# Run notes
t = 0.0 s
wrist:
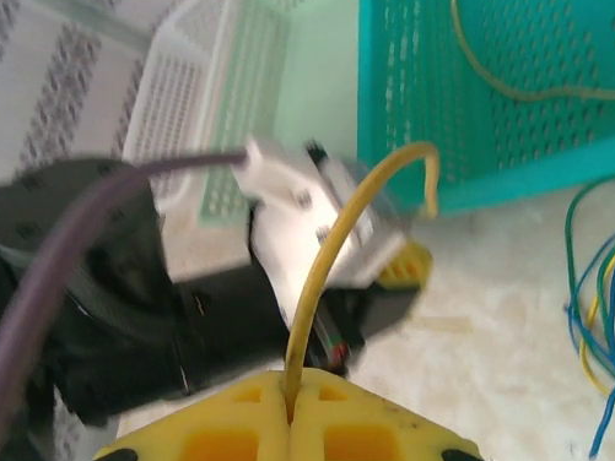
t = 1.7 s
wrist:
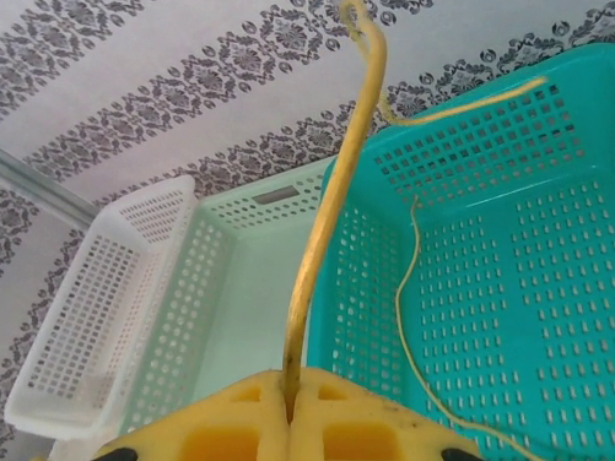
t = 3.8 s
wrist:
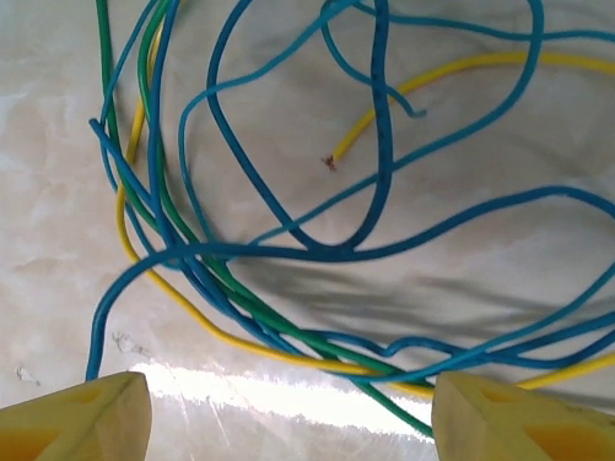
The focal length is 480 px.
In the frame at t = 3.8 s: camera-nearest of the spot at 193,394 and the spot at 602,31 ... spot at 602,31
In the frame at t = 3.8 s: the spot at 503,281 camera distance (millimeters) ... 145
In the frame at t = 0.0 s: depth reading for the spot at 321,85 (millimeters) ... 569
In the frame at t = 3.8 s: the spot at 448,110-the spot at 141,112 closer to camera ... spot at 448,110
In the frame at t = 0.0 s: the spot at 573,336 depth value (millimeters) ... 302
